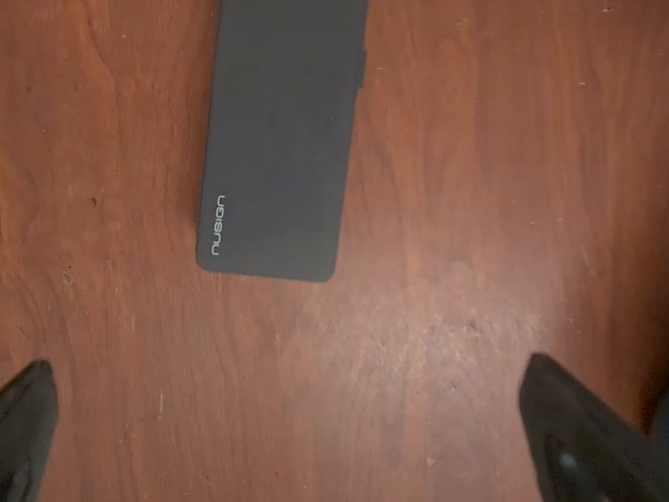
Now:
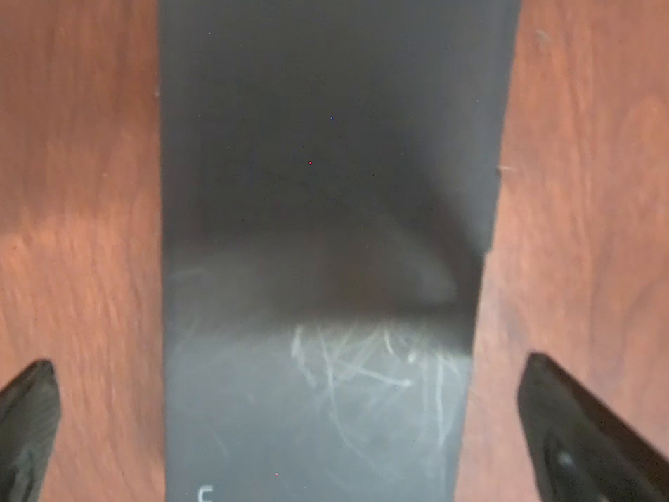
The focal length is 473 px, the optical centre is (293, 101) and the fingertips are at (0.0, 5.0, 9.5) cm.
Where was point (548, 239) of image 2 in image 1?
[401, 108]
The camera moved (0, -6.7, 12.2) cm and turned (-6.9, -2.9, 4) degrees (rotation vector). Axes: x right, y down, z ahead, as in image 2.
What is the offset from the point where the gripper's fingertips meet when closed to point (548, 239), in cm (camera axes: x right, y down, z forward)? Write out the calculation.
Match in image 1: (401, 108)
Lens distortion: small
With the camera's turn undone = (401, 108) rotated by (6.9, 2.9, -4) degrees = (426, 42)
Disparity in y = 42 - 239 = -197 px
Pixels from centre = 42 - 101 = -59 px
Depth = (focal length * move down - pixels from centre * move ahead) / disparity = (473 * (-6.7) - (-59) * 12.2) / (-197) = (-3169.1 - (-719.8)) / (-197) = -2449.3 / (-197) = 12.4 cm
Right of the camera ≈ 6.7 cm
Down from the camera ≈ 3.4 cm
Offset = (right, down, depth) - fingertips = (6.7, 3.4, 12.4) - (0.0, 5.0, 9.5) = (6.7, -1.6, 2.9) cm
Between the fingers? no
